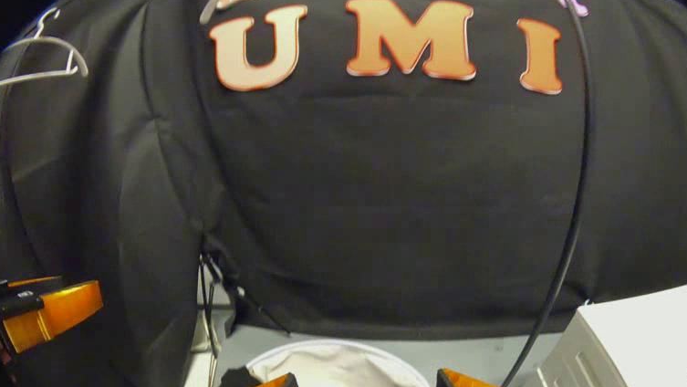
Please tell me the depth of the thin black tube at (581, 184) as seen from the camera.
roughly 36.1 centimeters

distance from the surface at (170, 189) to the thin black tube at (581, 184)?
roughly 113.3 centimeters

Distance of the surface at (170, 189) from the lens?
roughly 90.9 centimeters

Would you say the surface at (310, 66) is behind the surface at (302, 281), depth-wise, from the camera's view?
no

what is distance between the surface at (406, 349) and the surface at (135, 202)
roughly 118.4 centimeters

